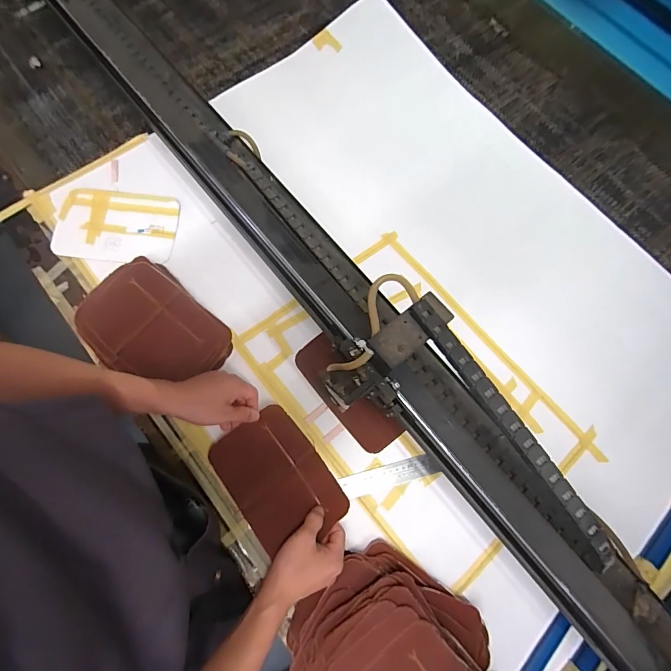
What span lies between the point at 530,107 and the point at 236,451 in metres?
0.840

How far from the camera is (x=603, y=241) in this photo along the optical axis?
680 millimetres

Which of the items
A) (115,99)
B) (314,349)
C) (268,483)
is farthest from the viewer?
(115,99)

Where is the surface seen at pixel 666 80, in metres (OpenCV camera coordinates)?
(0.740, -0.569, 0.866)

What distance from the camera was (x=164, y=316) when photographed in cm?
58.2

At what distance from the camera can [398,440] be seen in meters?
0.588

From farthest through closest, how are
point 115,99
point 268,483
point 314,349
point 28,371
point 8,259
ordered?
point 8,259, point 115,99, point 314,349, point 268,483, point 28,371

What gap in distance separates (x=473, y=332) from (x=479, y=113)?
43.1 cm

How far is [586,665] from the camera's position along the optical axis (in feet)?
1.626

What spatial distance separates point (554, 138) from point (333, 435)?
2.312ft

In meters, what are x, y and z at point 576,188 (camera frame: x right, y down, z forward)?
(0.447, -0.273, 0.718)

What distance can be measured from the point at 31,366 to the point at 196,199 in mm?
388

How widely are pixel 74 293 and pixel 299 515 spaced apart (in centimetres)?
49.4

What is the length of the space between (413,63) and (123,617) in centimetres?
91.5

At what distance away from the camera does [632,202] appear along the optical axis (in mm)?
716

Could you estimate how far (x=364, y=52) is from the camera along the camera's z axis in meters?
0.760

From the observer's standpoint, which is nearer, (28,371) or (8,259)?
(28,371)

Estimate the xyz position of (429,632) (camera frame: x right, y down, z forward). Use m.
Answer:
(0.110, 0.348, 0.453)

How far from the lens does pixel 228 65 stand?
2.494ft

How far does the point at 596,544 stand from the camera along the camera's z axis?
0.371 meters

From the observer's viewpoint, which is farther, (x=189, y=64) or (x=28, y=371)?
(x=189, y=64)

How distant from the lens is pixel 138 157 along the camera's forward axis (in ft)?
2.298

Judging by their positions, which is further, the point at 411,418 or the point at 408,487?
the point at 408,487
